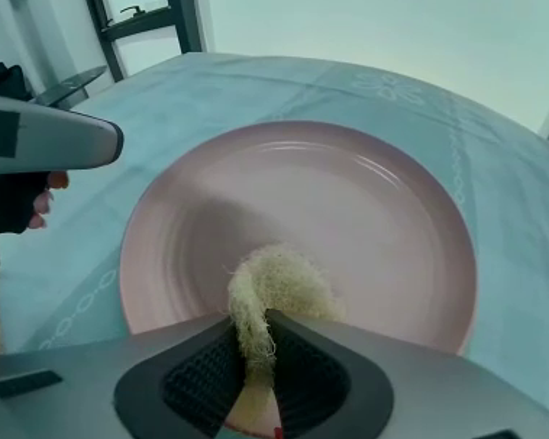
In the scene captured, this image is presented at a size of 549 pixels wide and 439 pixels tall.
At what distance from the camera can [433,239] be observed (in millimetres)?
155

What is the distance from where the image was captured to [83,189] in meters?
0.214

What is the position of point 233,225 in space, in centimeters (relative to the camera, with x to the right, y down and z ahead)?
(-3.4, 0.5, 17.9)

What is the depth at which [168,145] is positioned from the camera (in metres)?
0.259

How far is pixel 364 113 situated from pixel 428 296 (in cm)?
27.6

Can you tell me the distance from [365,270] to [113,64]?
6.667 feet

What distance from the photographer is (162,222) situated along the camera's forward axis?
0.527 feet

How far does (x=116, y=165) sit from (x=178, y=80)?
1.063 ft

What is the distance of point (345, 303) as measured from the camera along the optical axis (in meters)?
0.143

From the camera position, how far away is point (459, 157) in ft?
0.794

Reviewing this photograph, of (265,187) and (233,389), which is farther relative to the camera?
(265,187)

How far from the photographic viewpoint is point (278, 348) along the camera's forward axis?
9.0 centimetres

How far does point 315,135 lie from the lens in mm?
222

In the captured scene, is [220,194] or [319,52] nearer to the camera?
[220,194]

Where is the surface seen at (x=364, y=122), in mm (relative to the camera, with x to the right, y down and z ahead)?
(131, -137, 286)

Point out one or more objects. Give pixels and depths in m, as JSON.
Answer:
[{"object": "plate", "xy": [303, 225], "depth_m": 0.181}]

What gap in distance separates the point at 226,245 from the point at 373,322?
0.387 feet

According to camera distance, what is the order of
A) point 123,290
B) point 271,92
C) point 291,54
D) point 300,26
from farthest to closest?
point 291,54 → point 300,26 → point 271,92 → point 123,290
